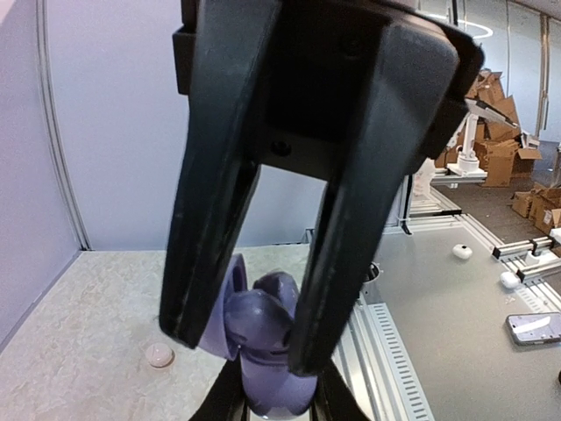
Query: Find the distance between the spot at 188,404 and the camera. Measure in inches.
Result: 14.8 inches.
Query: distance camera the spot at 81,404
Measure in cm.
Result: 34.4 centimetres.
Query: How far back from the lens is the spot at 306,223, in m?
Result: 0.857 metres.
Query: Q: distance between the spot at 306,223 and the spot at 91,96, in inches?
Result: 28.2 inches.
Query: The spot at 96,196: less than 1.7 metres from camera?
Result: Yes.
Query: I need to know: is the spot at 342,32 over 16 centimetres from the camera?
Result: No.
